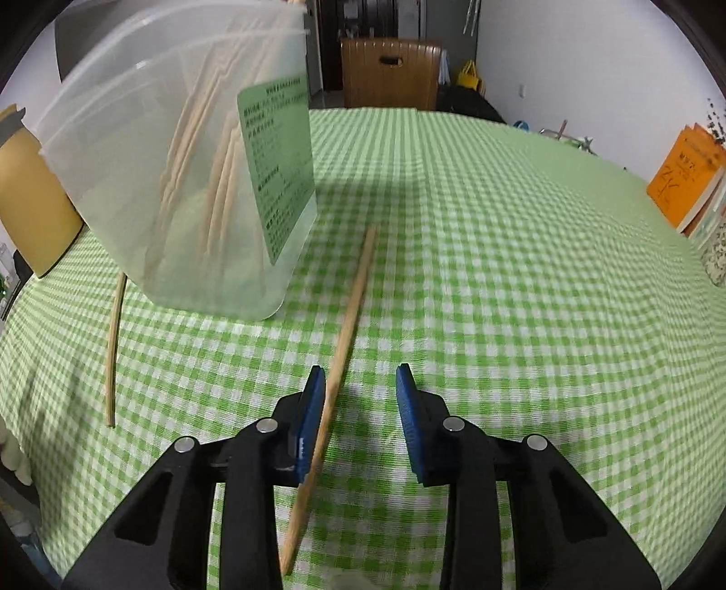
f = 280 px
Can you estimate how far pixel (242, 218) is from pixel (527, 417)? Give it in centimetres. ~18.1 centimetres
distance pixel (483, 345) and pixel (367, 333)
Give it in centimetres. I'd say 7.2 centimetres.
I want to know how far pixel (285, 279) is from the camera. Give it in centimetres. It's 17.9 centimetres away.
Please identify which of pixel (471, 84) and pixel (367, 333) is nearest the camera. Going with pixel (367, 333).
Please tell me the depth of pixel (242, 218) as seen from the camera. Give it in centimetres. Somewhere near 11.7 centimetres.
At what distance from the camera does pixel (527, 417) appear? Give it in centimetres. Roughly 12.8 centimetres.
